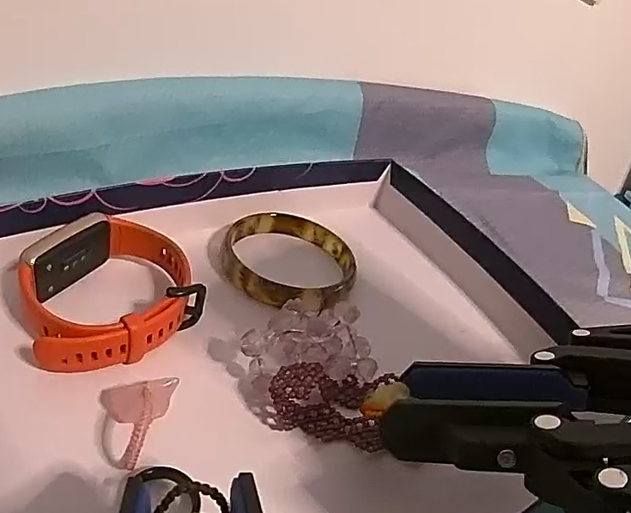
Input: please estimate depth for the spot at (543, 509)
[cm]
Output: 17.3cm
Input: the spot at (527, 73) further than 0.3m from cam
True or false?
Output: True
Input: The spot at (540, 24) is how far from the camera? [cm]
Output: 47.0cm
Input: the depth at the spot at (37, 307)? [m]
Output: 0.160m
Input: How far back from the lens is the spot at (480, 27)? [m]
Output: 0.427m
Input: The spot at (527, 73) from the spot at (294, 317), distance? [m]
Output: 0.442m
